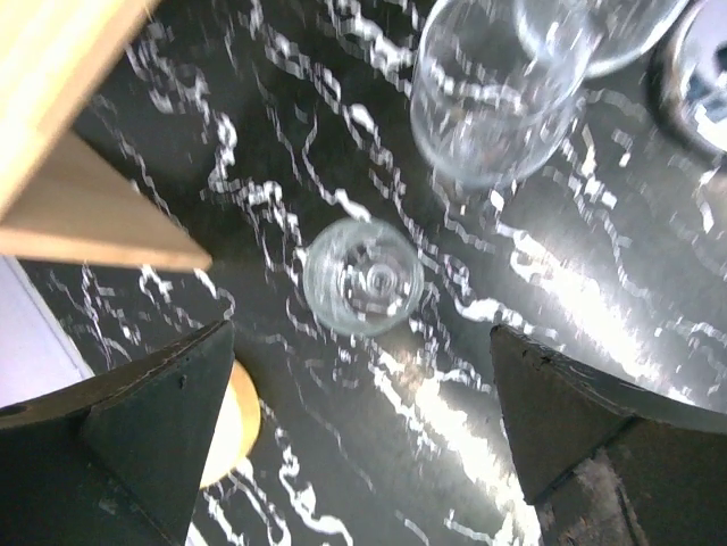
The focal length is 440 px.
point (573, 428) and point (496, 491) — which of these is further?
point (496, 491)

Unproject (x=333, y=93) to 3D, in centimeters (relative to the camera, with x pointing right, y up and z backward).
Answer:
(-2.8, 15.9, -38.4)

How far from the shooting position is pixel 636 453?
2.75 inches

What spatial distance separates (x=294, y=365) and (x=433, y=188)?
0.624ft

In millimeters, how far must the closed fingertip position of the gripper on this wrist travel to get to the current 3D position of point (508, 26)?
145

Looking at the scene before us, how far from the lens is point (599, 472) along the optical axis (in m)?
0.081

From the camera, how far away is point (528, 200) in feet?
1.150

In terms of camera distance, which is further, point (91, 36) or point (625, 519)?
point (91, 36)

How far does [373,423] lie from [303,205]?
19.4cm

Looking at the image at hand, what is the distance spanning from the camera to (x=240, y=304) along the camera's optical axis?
0.393m

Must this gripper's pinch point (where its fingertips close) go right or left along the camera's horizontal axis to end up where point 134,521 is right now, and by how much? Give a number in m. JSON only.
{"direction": "left", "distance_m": 0.044}

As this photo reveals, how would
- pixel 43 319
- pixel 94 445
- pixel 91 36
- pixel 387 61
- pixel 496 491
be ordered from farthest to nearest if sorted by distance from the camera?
pixel 43 319
pixel 387 61
pixel 496 491
pixel 91 36
pixel 94 445

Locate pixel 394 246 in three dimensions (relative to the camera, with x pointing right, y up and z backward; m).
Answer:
(0.024, 0.025, -0.364)

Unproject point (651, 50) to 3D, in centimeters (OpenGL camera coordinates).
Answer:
(22.0, 17.4, -33.6)

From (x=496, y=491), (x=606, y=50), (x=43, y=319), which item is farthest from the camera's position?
(x=43, y=319)

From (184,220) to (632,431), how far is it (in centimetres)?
40.3

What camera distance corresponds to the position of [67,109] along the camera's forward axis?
19.5 centimetres

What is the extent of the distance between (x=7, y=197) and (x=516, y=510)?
384mm

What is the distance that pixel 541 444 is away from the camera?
107 mm

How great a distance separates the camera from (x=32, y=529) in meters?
0.064

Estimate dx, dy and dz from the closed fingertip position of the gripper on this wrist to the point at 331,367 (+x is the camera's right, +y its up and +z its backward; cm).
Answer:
(-2.7, -5.7, -22.6)

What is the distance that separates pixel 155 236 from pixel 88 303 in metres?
0.141

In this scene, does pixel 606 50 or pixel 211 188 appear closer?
pixel 606 50

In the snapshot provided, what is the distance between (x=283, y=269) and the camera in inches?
15.22

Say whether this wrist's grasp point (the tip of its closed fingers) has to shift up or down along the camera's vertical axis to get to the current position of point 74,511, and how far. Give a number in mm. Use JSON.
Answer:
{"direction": "down", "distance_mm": 18}

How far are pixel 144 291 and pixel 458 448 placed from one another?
31.2 cm

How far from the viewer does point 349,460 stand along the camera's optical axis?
0.370 m
